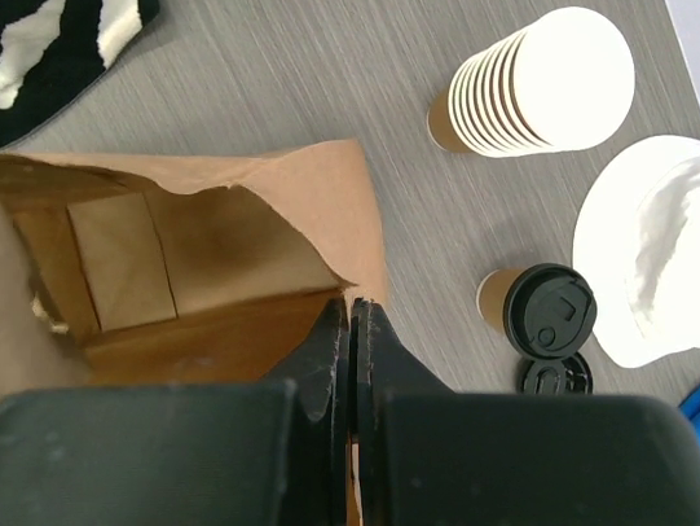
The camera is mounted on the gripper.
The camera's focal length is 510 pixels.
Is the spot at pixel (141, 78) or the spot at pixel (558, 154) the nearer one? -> The spot at pixel (141, 78) is closer to the camera.
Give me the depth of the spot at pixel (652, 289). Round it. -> It's roughly 0.48m from the lens.
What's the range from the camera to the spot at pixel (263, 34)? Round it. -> I'd estimate 0.46m.
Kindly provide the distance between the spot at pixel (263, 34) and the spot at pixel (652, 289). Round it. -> Just about 0.44m.
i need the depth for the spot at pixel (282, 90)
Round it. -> The camera is 0.47m from the spot at pixel (282, 90).
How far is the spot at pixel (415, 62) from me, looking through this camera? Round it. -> It's about 0.49m away.
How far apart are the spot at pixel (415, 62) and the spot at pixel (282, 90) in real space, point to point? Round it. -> Estimated: 0.13m.
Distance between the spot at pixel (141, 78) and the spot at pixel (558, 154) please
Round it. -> About 0.42m apart.
